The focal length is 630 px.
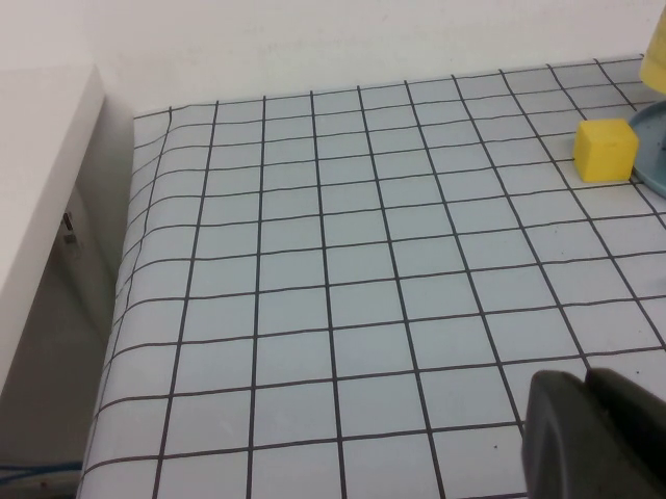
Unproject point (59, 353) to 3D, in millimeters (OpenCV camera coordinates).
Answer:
(-342, 122, 792)

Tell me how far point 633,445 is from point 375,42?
65.8cm

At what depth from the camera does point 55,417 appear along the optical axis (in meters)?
0.838

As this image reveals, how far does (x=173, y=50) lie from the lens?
26.99 inches

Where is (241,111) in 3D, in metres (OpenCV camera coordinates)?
(-0.104, -0.159, 0.701)

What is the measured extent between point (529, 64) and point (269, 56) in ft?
0.963

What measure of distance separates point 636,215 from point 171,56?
491 mm

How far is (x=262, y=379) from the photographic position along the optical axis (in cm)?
41.2

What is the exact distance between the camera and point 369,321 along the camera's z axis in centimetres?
44.4

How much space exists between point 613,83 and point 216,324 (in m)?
0.501

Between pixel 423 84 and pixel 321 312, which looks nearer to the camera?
pixel 321 312

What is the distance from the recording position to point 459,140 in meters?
0.617

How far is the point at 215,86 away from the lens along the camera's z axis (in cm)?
71.4

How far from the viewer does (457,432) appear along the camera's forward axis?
0.371m

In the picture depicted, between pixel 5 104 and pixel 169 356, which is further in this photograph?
pixel 5 104

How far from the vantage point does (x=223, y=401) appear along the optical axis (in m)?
0.402

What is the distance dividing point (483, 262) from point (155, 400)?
0.255 meters

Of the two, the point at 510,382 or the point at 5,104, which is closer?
the point at 510,382

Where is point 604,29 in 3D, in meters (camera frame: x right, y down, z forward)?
(0.295, -0.249, 0.703)

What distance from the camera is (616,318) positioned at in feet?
1.405

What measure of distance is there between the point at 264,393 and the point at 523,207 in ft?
0.886
